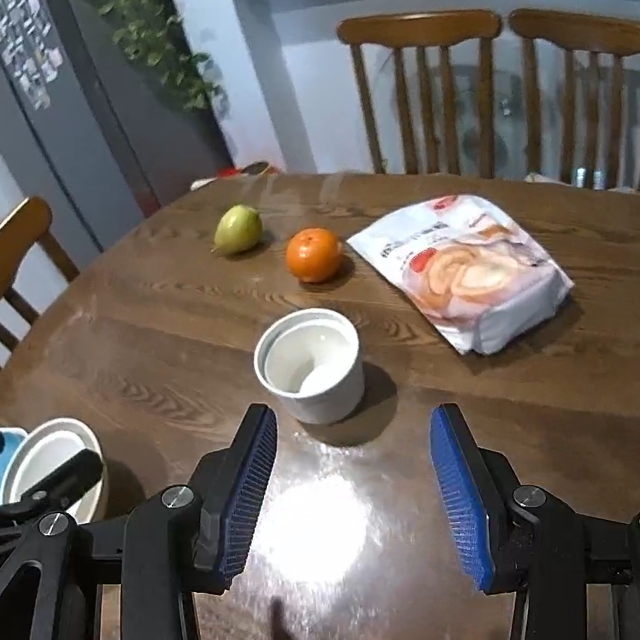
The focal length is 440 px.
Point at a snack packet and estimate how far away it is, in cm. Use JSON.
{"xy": [478, 276], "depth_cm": 36.1}
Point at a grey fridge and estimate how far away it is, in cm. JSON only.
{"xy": [86, 133], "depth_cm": 107.8}
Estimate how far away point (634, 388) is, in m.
0.31
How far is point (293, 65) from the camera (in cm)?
136.9
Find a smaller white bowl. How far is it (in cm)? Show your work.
Position in the image: (306, 359)
Edges: (301, 310), (315, 424)
Size in pixels = sqrt((315 - 301)^2 + (424 - 310)^2) = 115 px
Actual size: about 9.6 cm
Depth = focal length * actual size / size in pixels = 440 * 9.6 / 115 = 36.7 cm
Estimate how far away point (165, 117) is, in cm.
126.8
